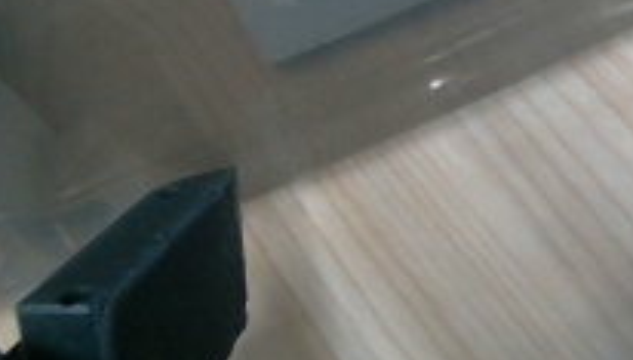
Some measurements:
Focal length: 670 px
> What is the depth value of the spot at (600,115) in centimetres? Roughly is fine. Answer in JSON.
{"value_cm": 11}
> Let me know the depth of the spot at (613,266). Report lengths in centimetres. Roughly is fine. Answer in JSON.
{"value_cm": 10}
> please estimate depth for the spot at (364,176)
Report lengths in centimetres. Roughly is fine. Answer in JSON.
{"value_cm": 12}
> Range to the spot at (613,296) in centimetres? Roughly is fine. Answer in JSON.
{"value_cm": 10}
